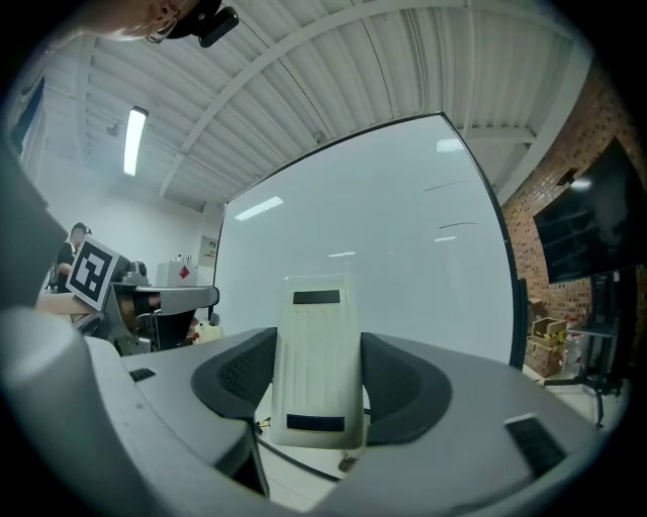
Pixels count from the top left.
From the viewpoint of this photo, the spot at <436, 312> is 26.5 cm away.
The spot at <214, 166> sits 160.8 cm from the camera.
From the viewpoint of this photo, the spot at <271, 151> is 155.7 cm away.
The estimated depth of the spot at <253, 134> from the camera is 130.0 cm.
